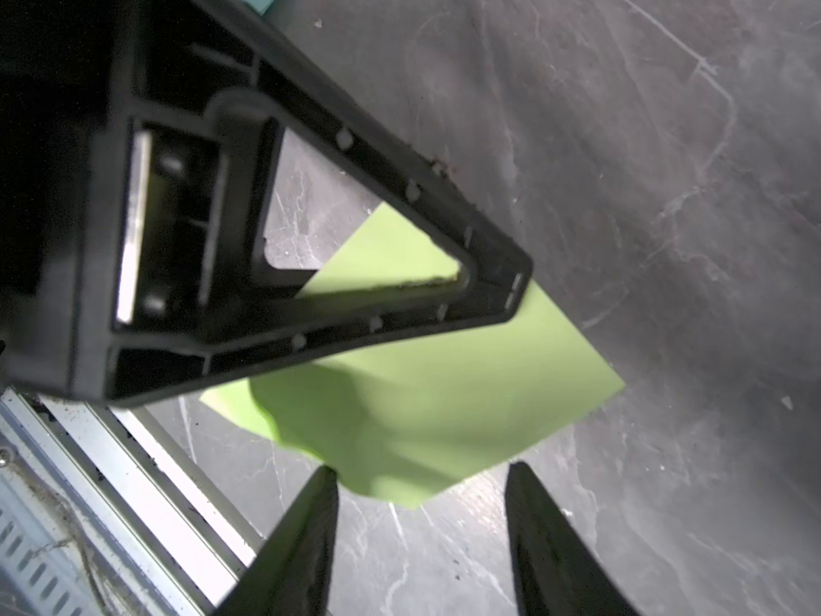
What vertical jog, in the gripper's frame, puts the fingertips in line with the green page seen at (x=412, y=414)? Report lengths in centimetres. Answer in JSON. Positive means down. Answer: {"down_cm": -1.7}
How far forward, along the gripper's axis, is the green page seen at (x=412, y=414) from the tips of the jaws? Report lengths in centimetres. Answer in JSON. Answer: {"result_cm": 0.6}
